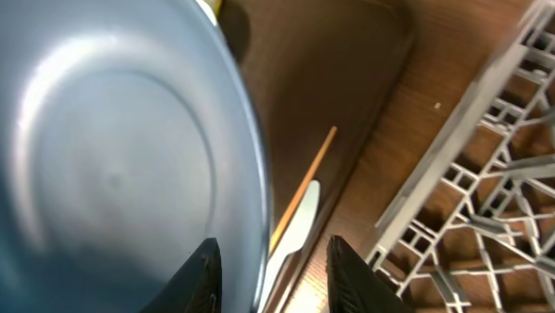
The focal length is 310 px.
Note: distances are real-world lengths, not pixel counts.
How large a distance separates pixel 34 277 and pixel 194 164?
111 millimetres

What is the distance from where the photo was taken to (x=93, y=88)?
0.512 ft

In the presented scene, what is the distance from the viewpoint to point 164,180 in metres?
0.15

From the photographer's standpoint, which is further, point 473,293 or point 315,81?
point 315,81

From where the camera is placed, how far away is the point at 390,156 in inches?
11.85

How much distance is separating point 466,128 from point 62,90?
23.8cm

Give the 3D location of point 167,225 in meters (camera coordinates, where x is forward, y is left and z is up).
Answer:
(0.152, 0.054, -0.034)

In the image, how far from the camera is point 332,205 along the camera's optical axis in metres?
0.31

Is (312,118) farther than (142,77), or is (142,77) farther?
(312,118)

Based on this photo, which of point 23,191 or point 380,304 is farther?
point 23,191

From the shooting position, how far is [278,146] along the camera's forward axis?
340 millimetres

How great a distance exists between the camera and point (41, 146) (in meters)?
0.17

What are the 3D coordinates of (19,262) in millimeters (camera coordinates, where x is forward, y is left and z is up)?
(166, 141, -58)

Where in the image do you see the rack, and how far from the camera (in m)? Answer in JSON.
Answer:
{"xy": [506, 171], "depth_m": 0.252}

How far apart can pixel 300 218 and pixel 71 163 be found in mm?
213

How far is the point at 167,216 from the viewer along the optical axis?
0.499 feet

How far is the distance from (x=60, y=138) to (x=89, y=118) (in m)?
0.02

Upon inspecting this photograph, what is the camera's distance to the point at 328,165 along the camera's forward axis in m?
0.32
